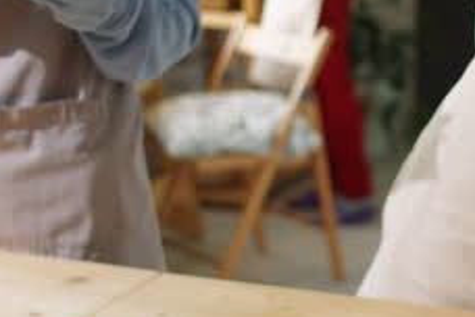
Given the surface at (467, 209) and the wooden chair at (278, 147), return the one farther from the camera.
wooden chair at (278, 147)

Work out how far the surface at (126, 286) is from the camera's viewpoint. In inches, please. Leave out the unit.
101

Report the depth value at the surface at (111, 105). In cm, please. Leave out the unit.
279

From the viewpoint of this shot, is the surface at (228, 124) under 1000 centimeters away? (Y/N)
Y.

